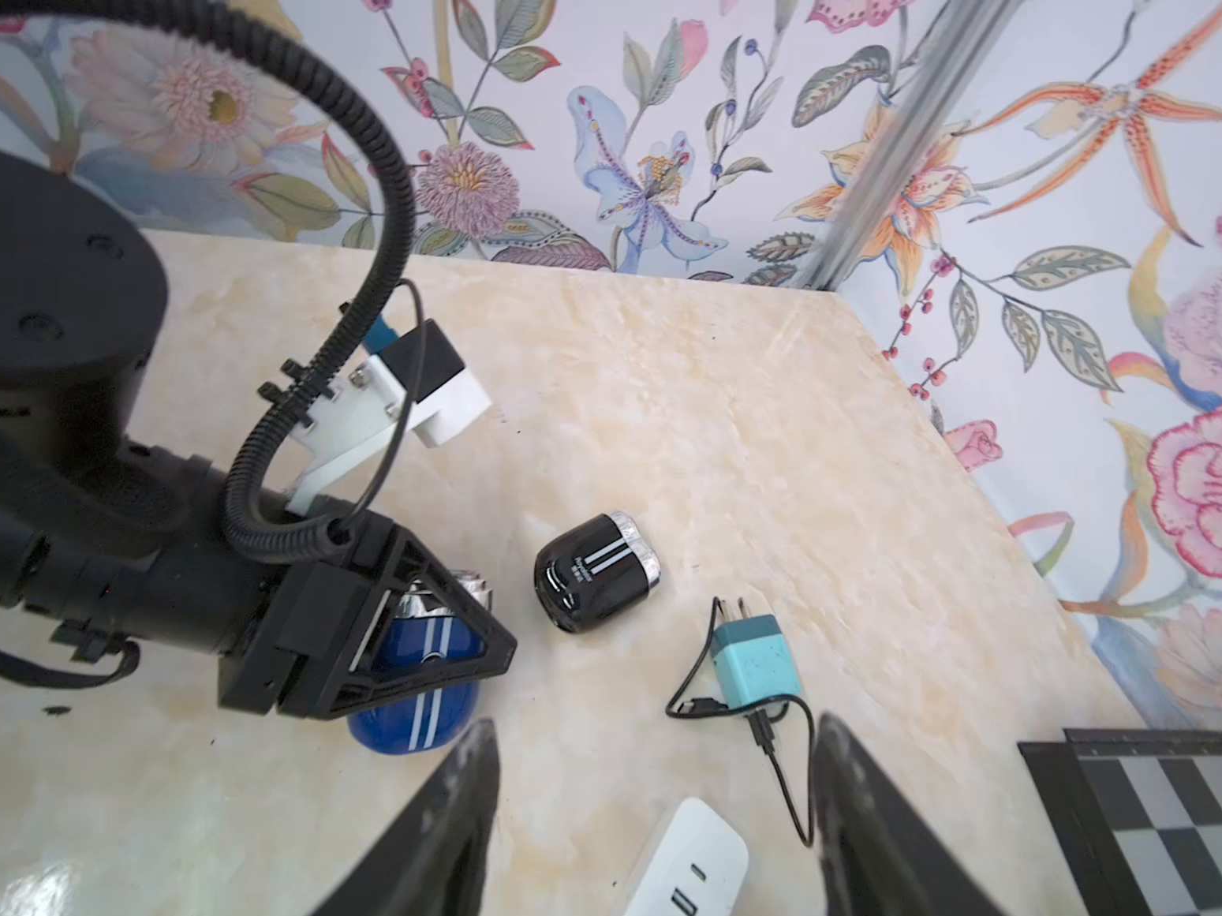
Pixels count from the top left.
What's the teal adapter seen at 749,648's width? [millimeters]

I'd estimate 45 mm.

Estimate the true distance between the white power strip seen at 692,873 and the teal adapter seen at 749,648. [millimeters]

approx 108 mm

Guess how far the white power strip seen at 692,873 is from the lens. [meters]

I'd estimate 0.243 m.

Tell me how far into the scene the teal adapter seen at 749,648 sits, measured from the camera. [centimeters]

Looks like 31.3 cm.

